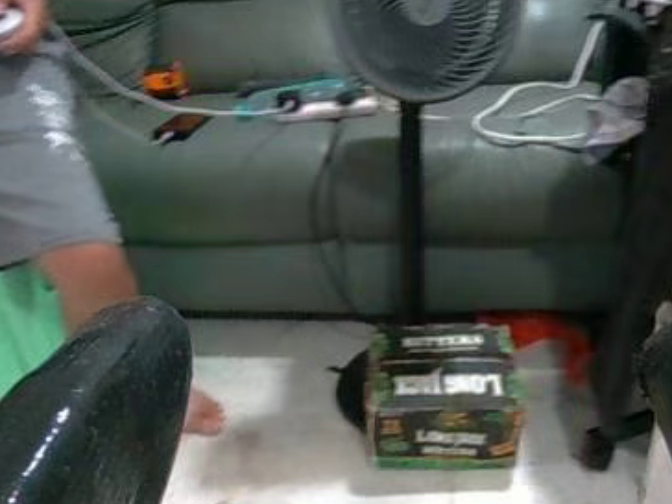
### Looking at this photo, what's the depth of the point at [69, 292]? I need it in mm. Digits only.
1052

### Looking at this photo, what's the depth of the point at [431, 386]? I need it in mm. Digits only.
1107

### how far is it the point at [96, 488] to the point at [650, 257]
I need it in mm. Digits only.
921

### Estimate depth: the point at [621, 165]. I need it in mm. Digits only.
1014

